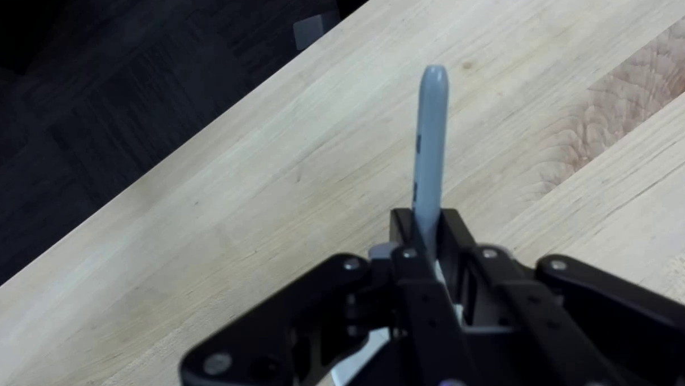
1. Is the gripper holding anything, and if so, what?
Yes, it is holding a slim, pale grey-blue object that looks like a marker or pen.
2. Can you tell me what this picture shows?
A black robotic gripper holds a slim, pale grey-blue marker-like object upright over a light wooden tabletop, with a dark floor beyond the edge.
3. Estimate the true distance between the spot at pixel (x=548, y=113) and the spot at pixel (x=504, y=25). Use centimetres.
7.3 cm
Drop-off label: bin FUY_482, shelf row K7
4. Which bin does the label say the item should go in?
The label says it should go in bin FUY_482.
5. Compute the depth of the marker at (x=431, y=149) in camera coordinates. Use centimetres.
15.4 cm
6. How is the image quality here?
Slightly soft, with a well-lit table and dark floor
